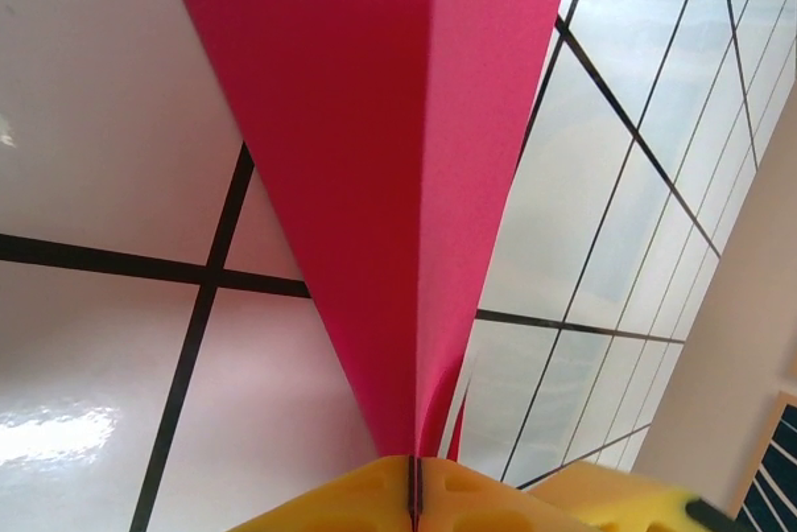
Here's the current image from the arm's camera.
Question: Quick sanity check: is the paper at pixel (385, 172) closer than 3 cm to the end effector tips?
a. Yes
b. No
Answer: b

